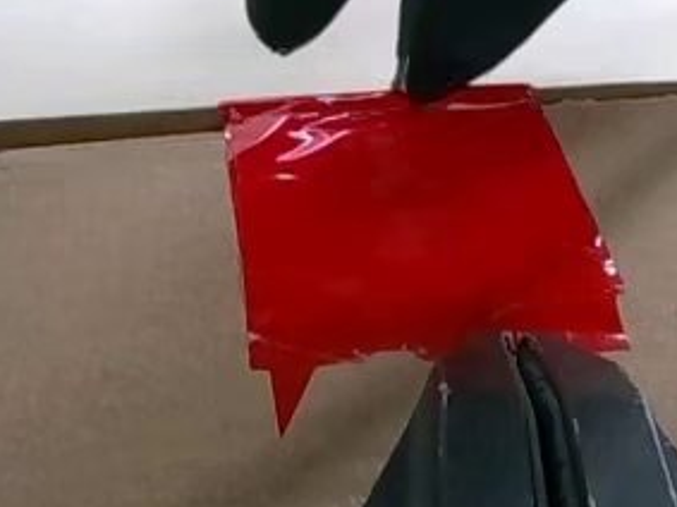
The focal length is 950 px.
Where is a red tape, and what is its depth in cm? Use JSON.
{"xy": [407, 225], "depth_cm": 12.8}
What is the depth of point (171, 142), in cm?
13.3
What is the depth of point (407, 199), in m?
0.13
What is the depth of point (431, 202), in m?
0.13
